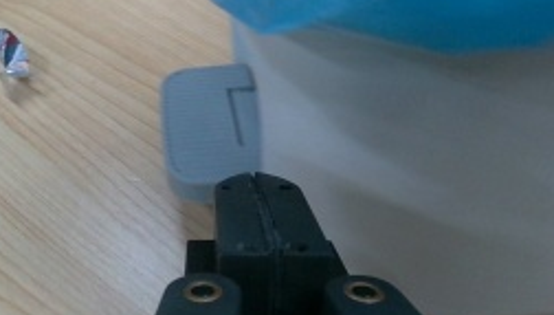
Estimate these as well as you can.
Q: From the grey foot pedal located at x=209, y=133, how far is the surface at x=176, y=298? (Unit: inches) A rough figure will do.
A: 5
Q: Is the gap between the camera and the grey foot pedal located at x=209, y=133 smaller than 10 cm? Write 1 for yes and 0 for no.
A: 0
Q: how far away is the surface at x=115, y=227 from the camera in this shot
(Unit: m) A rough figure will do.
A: 0.18
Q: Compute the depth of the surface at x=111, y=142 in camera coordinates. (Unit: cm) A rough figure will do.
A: 22
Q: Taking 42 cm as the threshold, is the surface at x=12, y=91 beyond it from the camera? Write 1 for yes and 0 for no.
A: 0
